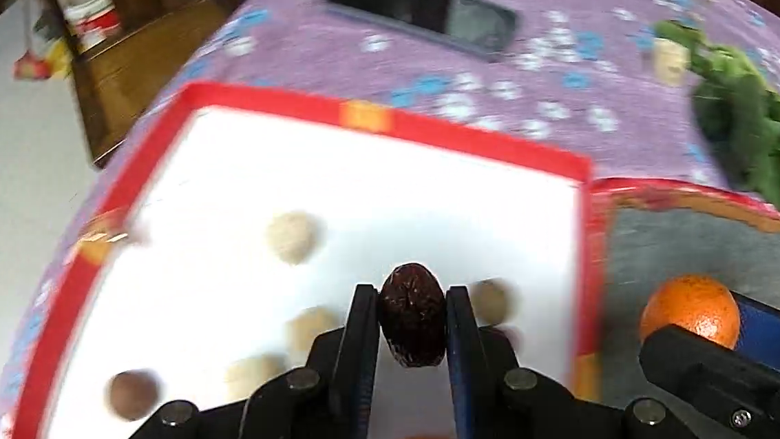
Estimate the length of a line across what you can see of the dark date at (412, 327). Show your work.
Real size ≈ 3.1 cm
Edges: (412, 262), (412, 367)
Size in the image = 367 − 262 = 105 px
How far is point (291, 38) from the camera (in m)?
0.323
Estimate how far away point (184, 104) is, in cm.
24.6
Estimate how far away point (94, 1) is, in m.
1.177
